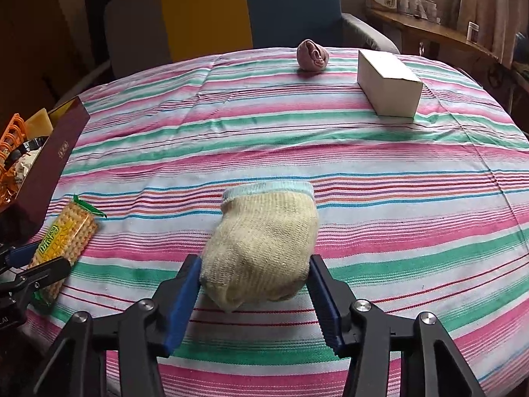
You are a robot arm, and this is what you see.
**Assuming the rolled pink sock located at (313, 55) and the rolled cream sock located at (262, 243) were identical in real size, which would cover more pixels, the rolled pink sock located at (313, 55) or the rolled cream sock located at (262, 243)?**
the rolled cream sock

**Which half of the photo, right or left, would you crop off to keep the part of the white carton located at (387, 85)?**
left

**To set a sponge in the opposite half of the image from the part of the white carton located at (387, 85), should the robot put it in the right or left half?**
left

